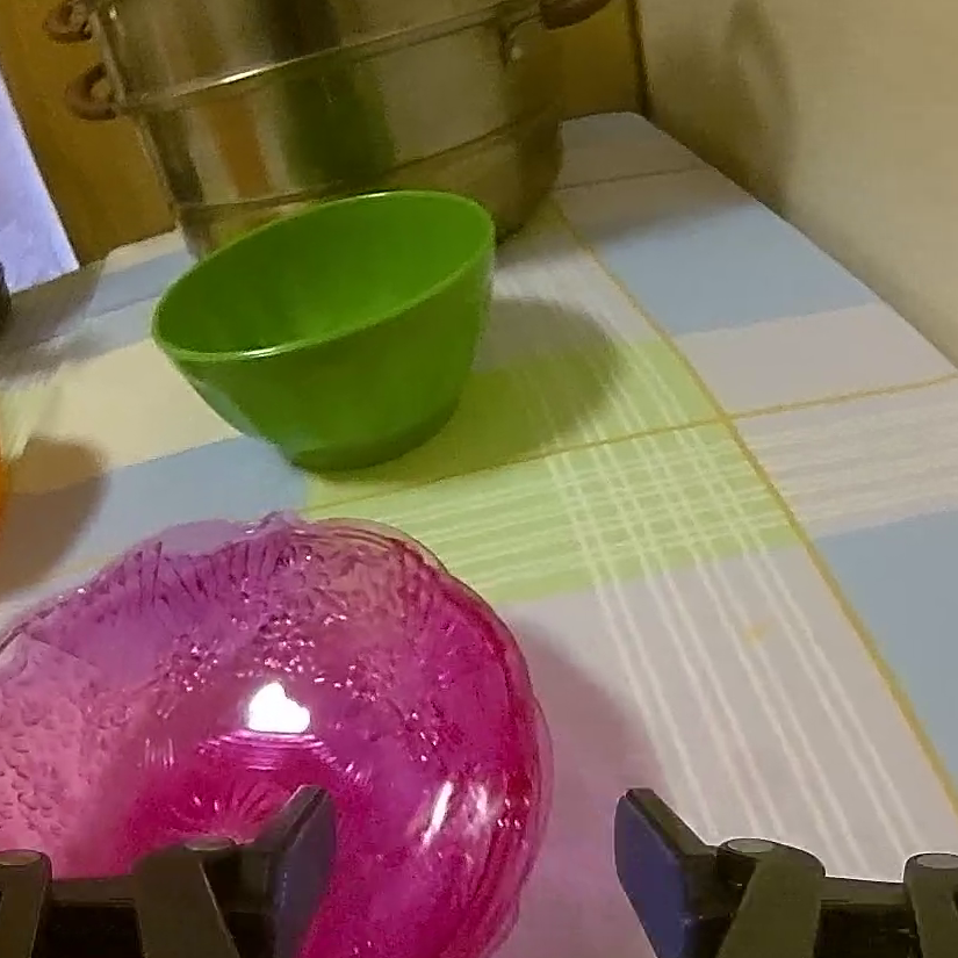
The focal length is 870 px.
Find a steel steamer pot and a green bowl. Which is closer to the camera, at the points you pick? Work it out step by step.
Steel steamer pot: at (325, 2), depth ≈ 35.3 cm
Green bowl: at (318, 384), depth ≈ 30.7 cm
Comparison: 30.7 < 35.3
Closer: green bowl
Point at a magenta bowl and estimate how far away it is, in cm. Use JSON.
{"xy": [229, 668], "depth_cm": 26.7}
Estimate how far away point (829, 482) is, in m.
0.302
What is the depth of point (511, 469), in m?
0.343
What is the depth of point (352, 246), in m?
0.395
